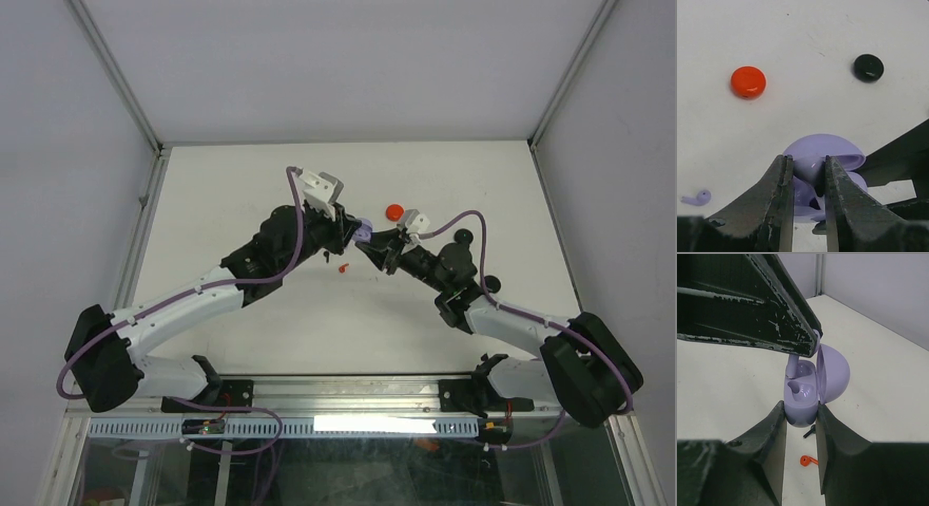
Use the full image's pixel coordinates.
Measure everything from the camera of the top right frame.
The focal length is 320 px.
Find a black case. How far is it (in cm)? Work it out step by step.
Position in the image: (868, 67)
Edge pixels: (857, 57), (879, 79)
Apparent span = sqrt((879 - 857)^2 + (79 - 57)^2) = 31 px
Actual span: about 4.9 cm
Distance from the camera = focal length * actual span / apparent span = 320 * 4.9 / 31 = 50.6 cm
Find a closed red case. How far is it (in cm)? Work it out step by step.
Position in the image: (749, 81)
Edge pixels: (732, 75), (764, 90)
Apparent span = sqrt((764 - 732)^2 + (90 - 75)^2) = 35 px
Actual span: about 4.8 cm
Distance from the camera = focal length * actual span / apparent span = 320 * 4.8 / 35 = 43.9 cm
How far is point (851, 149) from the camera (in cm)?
16.5
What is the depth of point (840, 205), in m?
0.088
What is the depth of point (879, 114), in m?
0.482
